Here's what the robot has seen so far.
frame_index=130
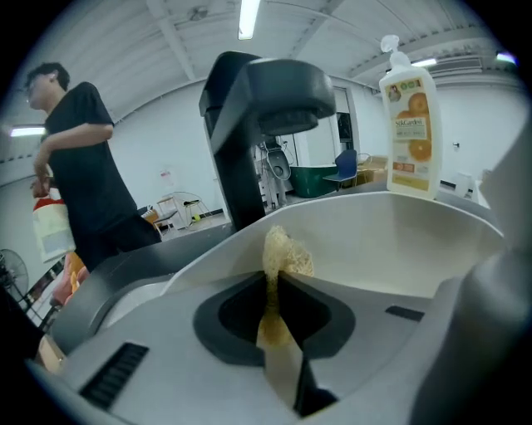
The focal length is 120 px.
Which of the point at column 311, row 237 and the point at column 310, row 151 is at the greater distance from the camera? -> The point at column 310, row 151.
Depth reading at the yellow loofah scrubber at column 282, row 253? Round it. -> 0.11 m.
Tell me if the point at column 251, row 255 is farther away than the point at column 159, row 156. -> No.
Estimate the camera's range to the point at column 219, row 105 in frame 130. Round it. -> 0.10 m.
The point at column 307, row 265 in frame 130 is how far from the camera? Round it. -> 0.12 m.
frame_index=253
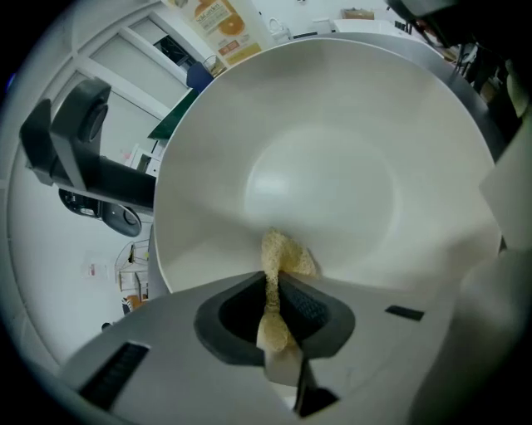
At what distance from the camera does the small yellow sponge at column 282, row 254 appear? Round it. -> 0.11 m.
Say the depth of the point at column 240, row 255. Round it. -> 0.14 m.
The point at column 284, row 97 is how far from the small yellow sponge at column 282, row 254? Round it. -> 0.19 m.
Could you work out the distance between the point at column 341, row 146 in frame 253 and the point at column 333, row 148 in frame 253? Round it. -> 0.01 m.
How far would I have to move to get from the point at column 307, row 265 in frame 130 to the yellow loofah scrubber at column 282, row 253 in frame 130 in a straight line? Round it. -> 0.03 m.
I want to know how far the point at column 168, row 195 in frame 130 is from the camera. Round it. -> 2.29 m.
